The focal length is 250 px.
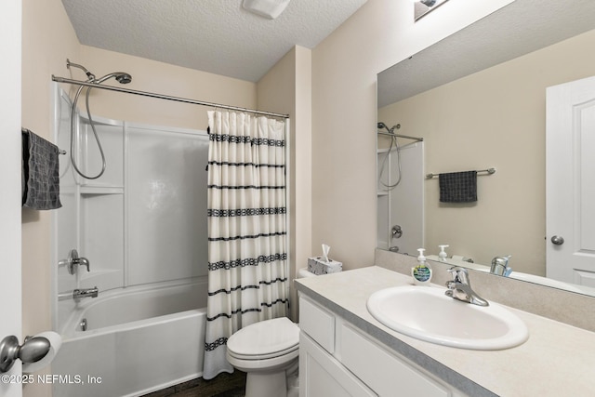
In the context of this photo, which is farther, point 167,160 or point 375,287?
point 167,160

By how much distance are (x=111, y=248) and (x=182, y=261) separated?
60 cm

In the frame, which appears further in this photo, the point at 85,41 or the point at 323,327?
the point at 85,41

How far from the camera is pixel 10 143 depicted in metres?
0.57

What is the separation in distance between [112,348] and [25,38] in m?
1.66

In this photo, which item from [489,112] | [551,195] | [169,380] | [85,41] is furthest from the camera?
[85,41]

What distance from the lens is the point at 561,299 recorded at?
0.82 meters

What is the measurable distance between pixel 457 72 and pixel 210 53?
1.96m

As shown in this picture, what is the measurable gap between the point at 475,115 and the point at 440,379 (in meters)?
1.01

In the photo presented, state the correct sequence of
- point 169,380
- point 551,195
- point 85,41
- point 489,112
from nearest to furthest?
point 551,195 → point 489,112 → point 169,380 → point 85,41

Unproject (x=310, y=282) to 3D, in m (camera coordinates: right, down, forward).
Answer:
(0.06, 0.39, 1.18)

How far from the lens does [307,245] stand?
213 cm

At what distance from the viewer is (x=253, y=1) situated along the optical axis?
157 centimetres

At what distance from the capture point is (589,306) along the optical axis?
77 cm

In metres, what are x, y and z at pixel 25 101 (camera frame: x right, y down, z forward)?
(-1.17, -0.41, 1.09)

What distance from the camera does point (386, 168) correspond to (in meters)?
1.49

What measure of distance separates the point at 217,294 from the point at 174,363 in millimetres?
525

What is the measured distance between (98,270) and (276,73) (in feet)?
7.64

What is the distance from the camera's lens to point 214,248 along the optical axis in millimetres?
1772

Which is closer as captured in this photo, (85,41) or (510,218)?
(510,218)

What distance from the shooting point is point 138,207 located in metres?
2.32

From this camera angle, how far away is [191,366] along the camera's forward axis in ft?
5.82

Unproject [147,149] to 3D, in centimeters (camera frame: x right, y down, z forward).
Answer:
(-139, -46, 235)
